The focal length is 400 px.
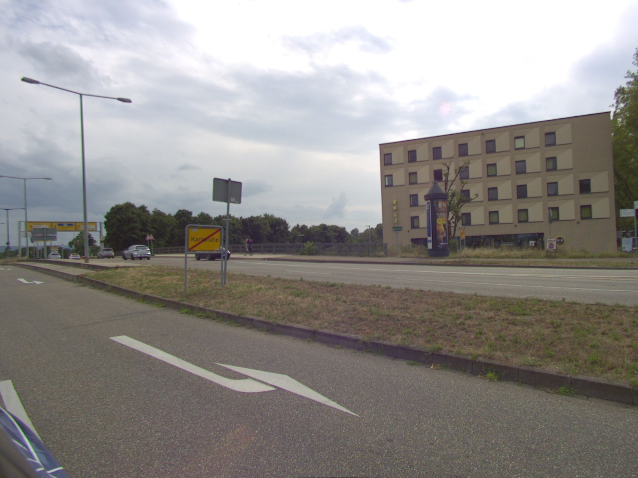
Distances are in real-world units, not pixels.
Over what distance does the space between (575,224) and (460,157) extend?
14.5 meters

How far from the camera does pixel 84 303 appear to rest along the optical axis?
10584 millimetres

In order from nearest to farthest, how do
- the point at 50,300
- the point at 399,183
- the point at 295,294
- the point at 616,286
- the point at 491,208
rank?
the point at 295,294 → the point at 616,286 → the point at 50,300 → the point at 491,208 → the point at 399,183

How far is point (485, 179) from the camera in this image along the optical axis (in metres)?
46.2

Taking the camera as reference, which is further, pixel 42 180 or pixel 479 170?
pixel 42 180

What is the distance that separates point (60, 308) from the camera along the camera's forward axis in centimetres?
973

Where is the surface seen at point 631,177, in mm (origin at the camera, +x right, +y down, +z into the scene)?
(46164, -8820, 56472)

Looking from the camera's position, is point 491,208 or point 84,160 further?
point 491,208

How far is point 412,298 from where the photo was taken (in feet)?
24.7

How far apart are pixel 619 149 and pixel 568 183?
1798 centimetres

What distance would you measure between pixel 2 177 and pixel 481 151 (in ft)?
191

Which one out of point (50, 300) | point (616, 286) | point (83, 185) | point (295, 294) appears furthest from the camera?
point (83, 185)

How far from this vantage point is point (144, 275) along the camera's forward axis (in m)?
15.4

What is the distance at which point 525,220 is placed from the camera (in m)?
44.5

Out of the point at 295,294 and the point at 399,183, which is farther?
the point at 399,183

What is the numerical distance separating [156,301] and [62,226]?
255 ft

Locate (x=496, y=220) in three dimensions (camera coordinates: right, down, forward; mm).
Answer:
(20919, -2158, 45902)

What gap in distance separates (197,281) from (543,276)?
11793 millimetres

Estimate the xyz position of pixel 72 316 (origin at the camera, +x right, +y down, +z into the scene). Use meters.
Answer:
(-5.15, 1.59, 8.62)

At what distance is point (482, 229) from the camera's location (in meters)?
46.3

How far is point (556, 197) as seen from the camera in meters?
43.0

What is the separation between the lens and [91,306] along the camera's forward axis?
1008 centimetres

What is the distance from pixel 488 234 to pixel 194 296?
42858 mm
